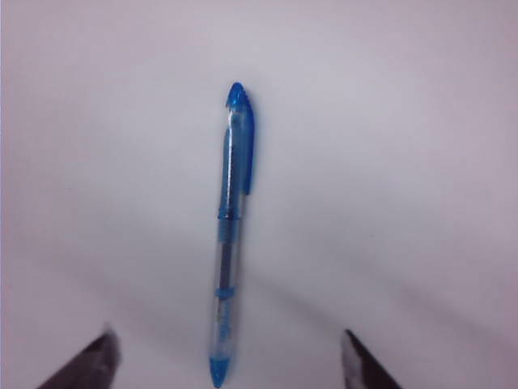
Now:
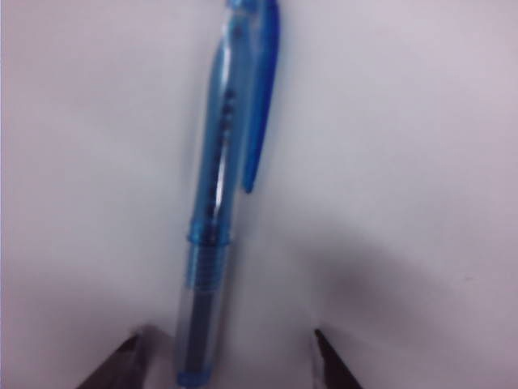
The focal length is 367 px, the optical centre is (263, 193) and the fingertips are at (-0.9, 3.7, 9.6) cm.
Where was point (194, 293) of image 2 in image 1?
[222, 245]
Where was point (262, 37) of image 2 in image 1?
[246, 122]
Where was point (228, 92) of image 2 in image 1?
[232, 147]
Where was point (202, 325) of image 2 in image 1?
[226, 264]
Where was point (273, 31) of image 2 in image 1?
[251, 120]
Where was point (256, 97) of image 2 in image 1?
[246, 150]
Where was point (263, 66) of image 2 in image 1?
[247, 135]
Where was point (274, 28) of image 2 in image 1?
[252, 119]
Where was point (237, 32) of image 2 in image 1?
[235, 121]
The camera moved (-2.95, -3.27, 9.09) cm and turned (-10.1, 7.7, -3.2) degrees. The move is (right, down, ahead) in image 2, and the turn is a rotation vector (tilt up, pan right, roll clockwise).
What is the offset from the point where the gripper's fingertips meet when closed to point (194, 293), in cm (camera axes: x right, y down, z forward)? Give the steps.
In image 1: (222, 245)
Lens distortion: small
With the camera's turn undone = (222, 245) rotated by (10.1, -7.7, 3.2) degrees = (170, 177)
Shift in y = 177 − 293 = -116 px
Pixels from centre = 177 − 193 = -16 px
Depth = (focal length × move down − pixels from centre × move ahead) ÷ shift = (367 × (-3.27) − (-16) × 9.09) ÷ (-116) = (-1200.09 − (-145.44)) ÷ (-116) = -1054.65 ÷ (-116) = 9.1 cm
Right of the camera = (x − centre x) × depth ÷ focal length = (194 − 263) × 9.1 ÷ 367 = -1.7 cm
Down from the camera = (y − centre y) × depth ÷ focal length = (293 − 193) × 9.1 ÷ 367 = 2.5 cm
From the fingertips = (right, down, depth) − fingertips = (-1.7, 2.5, 9.1) − (-0.9, 3.7, 9.6) = (-0.8, -1.2, -0.5) cm
Would the fingertips close on that exact spot? maybe
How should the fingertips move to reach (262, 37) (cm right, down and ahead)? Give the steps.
In image 1: (246, 122)
Lens distortion: small
With the camera's turn undone = (246, 122) rotated by (10.1, -7.7, 3.2) degrees = (200, 48)
Shift in x = 200 − 262 = -62 px
Pixels from centre = 200 − 263 = -63 px
Depth = (focal length × move right − pixels from centre × move ahead) ÷ shift = (367 × (-2.95) − (-63) × 9.09) ÷ (-62) = (-1082.65 − (-572.67)) ÷ (-62) = -509.98 ÷ (-62) = 8.2 cm
Right of the camera = (x − centre x) × depth ÷ focal length = (262 − 263) × 8.2 ÷ 367 = 0.0 cm
Down from the camera = (y − centre y) × depth ÷ focal length = (37 − 193) × 8.2 ÷ 367 = -3.5 cm
From the fingertips = (right, down, depth) − fingertips = (0.0, -3.5, 8.2) − (-0.9, 3.7, 9.6) = (0.9, -7.2, -1.4) cm
Would the fingertips close on that exact spot? no
